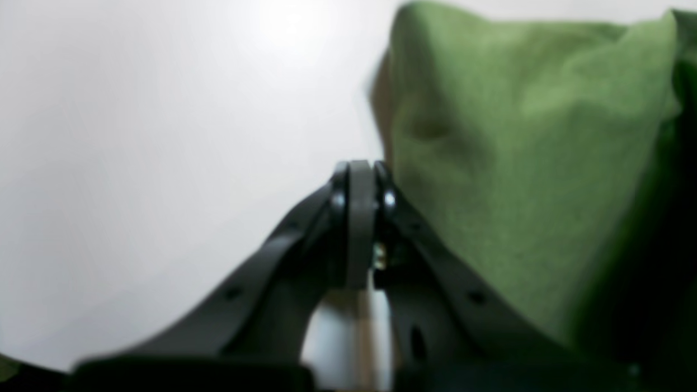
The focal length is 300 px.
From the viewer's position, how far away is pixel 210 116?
0.396 feet

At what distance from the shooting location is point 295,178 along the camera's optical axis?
0.13 meters

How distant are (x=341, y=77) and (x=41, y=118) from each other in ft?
0.37

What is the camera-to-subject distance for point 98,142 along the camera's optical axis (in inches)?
4.53

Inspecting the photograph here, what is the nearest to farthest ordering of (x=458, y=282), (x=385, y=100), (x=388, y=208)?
1. (x=458, y=282)
2. (x=388, y=208)
3. (x=385, y=100)

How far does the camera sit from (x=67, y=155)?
0.11 meters

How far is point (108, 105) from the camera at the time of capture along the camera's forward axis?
0.11 meters

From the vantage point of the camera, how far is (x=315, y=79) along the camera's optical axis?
0.13 m

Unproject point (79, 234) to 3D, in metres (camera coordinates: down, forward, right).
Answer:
(0.015, 0.117, -0.103)

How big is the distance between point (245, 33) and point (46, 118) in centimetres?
7.9

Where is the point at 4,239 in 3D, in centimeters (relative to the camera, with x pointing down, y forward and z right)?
(1.6, 11.3, -12.8)

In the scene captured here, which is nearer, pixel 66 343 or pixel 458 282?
pixel 458 282

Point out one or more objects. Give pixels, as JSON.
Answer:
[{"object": "t-shirt", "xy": [522, 161]}]

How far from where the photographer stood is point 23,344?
0.384 ft

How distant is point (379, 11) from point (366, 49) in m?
0.02

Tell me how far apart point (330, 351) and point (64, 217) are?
119mm

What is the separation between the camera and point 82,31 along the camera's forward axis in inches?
4.36
